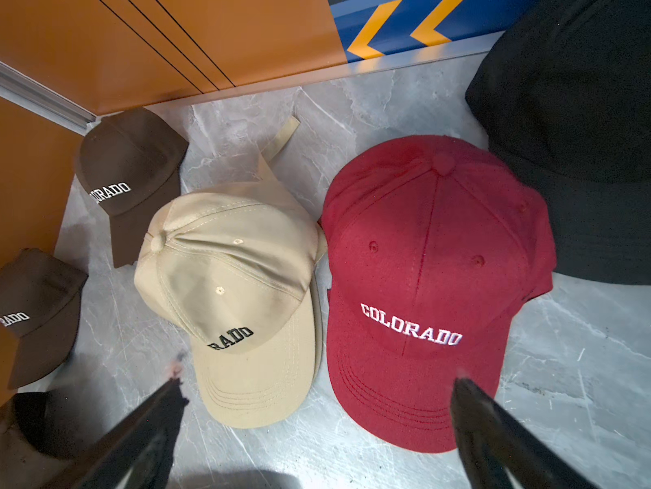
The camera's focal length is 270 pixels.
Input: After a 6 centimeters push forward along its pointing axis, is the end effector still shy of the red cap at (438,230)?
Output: yes
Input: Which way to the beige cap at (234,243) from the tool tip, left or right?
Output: left
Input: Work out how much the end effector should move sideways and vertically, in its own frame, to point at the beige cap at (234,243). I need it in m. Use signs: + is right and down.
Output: -0.079, 0.030
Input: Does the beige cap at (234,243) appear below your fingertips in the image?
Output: no
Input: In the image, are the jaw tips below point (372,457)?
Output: no
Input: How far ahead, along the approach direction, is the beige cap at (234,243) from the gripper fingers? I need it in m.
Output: 0.164
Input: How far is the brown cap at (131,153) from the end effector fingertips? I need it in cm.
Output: 44.2
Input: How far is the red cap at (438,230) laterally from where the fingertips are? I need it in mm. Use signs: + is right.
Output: 80
